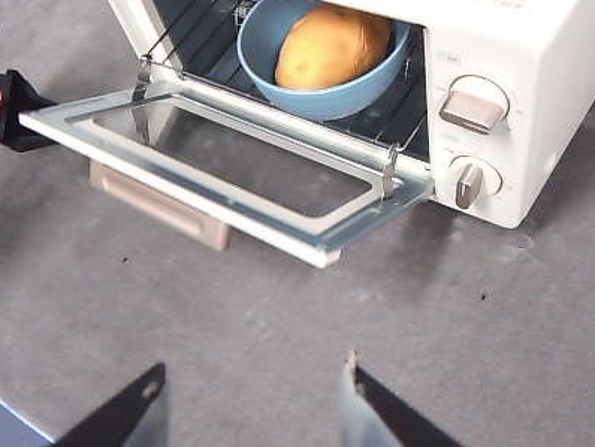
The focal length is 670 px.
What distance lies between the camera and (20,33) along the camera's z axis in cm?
79.7

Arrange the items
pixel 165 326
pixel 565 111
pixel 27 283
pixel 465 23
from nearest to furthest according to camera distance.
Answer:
1. pixel 465 23
2. pixel 565 111
3. pixel 165 326
4. pixel 27 283

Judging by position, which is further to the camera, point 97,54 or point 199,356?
point 97,54

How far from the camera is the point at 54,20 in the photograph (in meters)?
0.799

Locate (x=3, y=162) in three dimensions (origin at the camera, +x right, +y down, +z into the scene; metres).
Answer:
(-0.304, -0.064, 0.685)

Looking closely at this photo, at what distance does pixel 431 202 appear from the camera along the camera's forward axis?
1.838 feet

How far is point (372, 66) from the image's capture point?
0.487 m

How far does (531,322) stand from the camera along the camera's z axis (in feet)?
1.604

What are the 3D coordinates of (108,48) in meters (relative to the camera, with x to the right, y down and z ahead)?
(-0.211, -0.195, 0.751)

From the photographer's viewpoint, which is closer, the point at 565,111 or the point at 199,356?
the point at 565,111

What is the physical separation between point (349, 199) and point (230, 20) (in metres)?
0.204

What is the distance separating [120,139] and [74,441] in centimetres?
44.6

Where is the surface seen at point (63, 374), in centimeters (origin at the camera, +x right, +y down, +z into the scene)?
(-19.1, 12.3, 53.6)

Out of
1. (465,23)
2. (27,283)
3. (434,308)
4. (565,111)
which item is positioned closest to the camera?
(465,23)

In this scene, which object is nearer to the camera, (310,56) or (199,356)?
(310,56)

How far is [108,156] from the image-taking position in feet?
1.560

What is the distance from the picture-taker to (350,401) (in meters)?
0.118

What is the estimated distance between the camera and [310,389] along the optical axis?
0.492 m

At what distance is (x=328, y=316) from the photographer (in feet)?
1.711

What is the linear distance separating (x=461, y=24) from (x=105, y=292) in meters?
0.362

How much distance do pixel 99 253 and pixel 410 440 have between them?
1.759ft

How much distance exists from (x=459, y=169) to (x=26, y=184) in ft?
1.395

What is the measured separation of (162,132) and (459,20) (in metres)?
0.365
